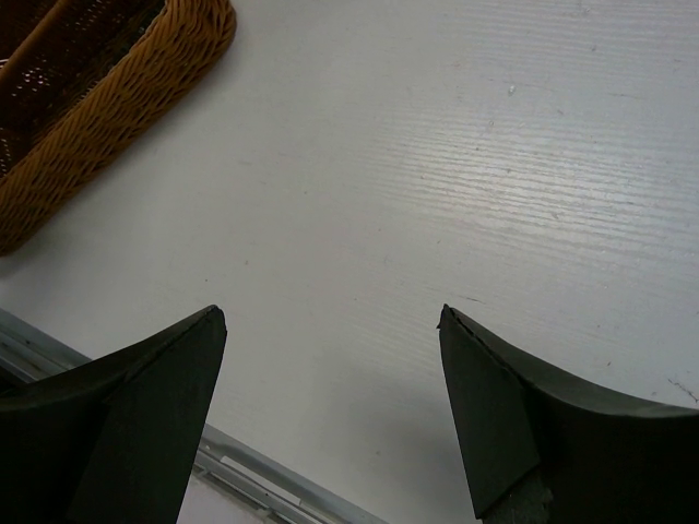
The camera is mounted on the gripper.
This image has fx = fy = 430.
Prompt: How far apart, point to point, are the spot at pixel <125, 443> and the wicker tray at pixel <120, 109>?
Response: I get 34.1 cm.

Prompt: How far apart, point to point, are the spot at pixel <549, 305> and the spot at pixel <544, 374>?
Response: I get 17.1 cm.

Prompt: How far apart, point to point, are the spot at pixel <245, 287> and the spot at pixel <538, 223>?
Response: I get 21.2 cm.

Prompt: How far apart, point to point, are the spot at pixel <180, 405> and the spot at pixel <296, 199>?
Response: I get 22.4 cm.

